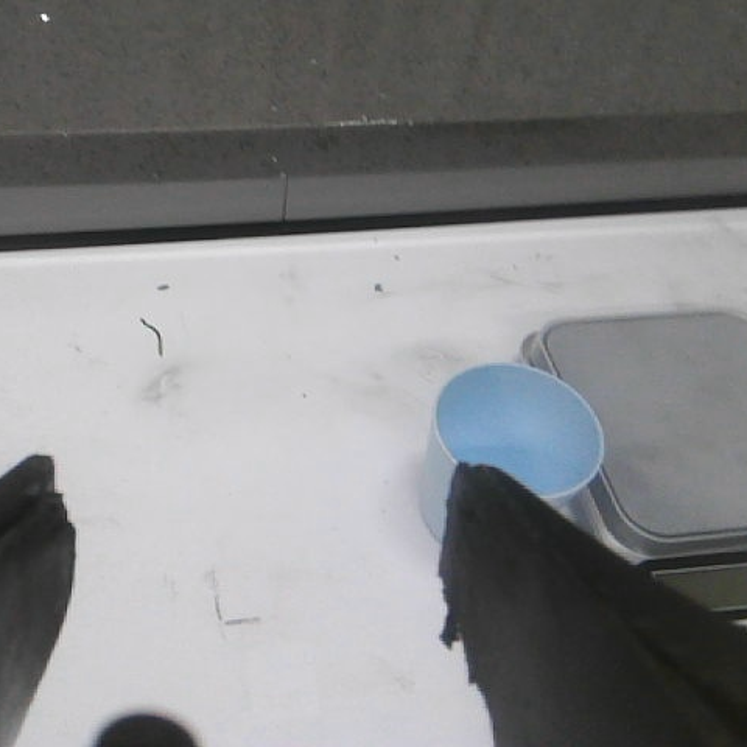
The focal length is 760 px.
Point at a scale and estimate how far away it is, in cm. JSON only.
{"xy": [673, 382], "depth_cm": 42.4}
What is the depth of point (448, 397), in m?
0.374
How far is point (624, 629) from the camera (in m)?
0.073
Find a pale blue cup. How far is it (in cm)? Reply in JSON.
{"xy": [512, 419], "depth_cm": 39.4}
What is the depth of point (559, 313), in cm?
51.3
